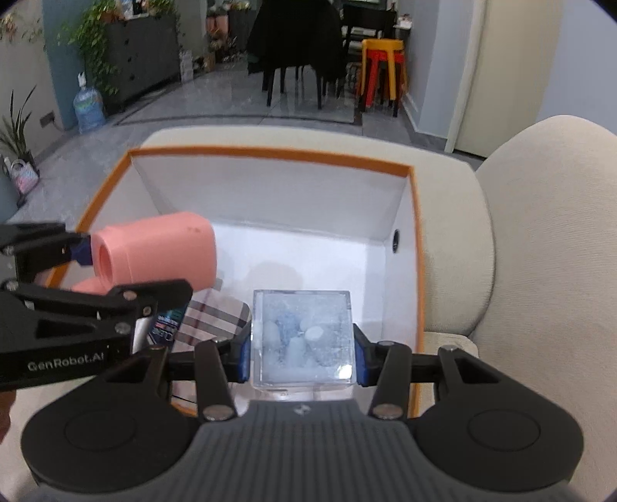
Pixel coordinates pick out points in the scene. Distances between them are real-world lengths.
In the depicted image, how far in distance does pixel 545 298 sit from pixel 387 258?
0.182m

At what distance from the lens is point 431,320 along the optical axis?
0.323 meters

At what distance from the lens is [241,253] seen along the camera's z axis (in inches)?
12.49

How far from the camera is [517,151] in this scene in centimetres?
31.6

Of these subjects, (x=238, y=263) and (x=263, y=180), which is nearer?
(x=263, y=180)

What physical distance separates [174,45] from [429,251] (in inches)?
142.88

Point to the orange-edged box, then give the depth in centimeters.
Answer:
(269,153), 24.0 centimeters

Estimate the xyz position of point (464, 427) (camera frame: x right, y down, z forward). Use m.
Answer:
(0.033, 0.035, 0.047)

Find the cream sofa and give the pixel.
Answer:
(540,239)

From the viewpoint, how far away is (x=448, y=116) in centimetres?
141.1

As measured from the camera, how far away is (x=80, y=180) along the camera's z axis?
4.192 feet

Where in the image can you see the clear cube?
(302, 336)

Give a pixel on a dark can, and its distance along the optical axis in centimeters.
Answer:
[167, 321], 24.3 centimeters

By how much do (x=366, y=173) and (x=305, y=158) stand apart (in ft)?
0.180

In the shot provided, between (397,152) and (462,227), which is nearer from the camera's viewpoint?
(462,227)

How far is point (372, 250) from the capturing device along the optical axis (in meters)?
0.316

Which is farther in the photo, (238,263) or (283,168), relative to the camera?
(238,263)

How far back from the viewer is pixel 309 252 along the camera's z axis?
1.038 ft

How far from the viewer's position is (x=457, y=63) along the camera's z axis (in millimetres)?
1150

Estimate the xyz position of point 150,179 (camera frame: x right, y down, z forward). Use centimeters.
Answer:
(-17.7, -9.2, 28.8)

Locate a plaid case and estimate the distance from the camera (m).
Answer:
[215,319], 0.248 m

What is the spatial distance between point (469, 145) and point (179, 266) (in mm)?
1891
